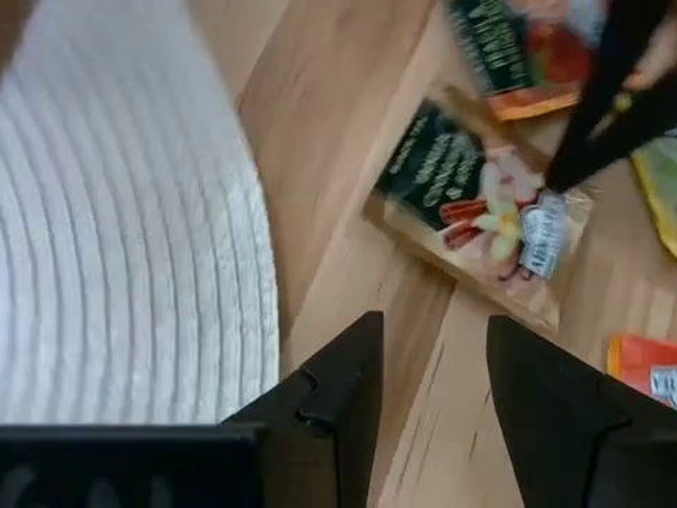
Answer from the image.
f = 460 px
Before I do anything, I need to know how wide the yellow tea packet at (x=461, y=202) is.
7.6 cm
